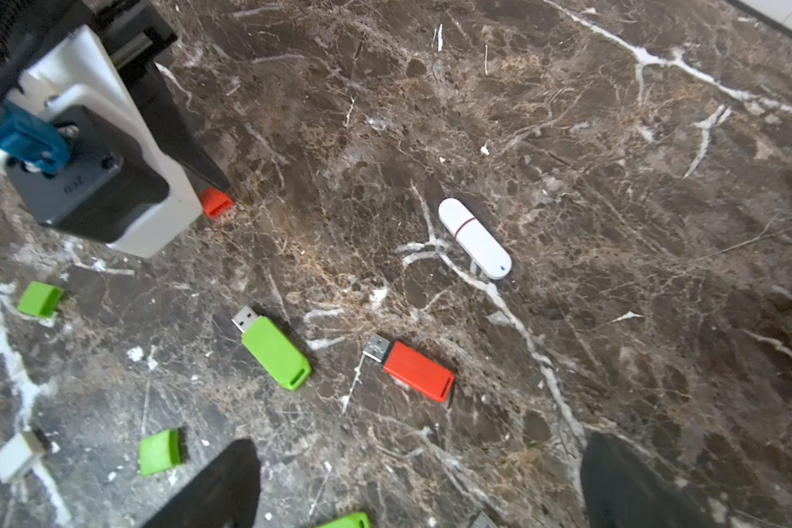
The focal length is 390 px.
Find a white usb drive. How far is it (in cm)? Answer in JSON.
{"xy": [480, 244], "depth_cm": 24.2}
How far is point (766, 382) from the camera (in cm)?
22.0
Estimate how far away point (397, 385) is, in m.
0.22
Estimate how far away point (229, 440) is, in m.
0.21
